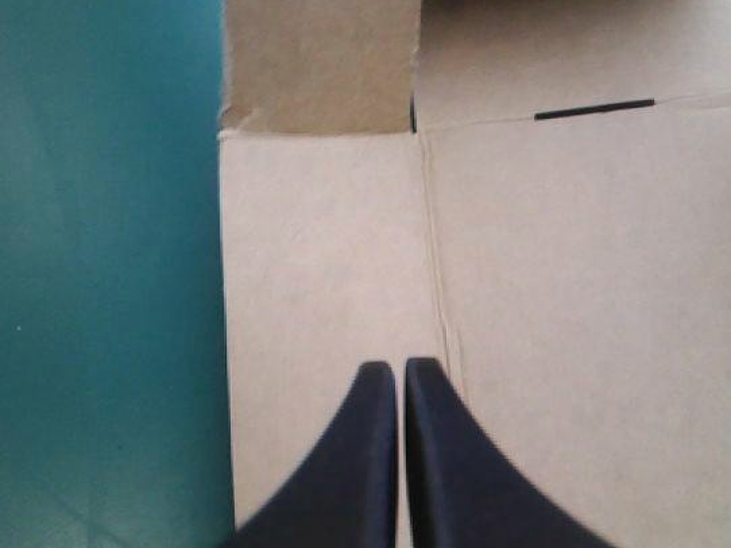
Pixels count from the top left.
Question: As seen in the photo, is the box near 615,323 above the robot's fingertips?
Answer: Yes.

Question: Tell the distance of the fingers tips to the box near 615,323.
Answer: 24.5 cm.

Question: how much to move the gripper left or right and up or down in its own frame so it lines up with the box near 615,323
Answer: 11.2 cm right; 9.0 cm down.

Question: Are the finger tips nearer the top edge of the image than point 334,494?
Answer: Yes.

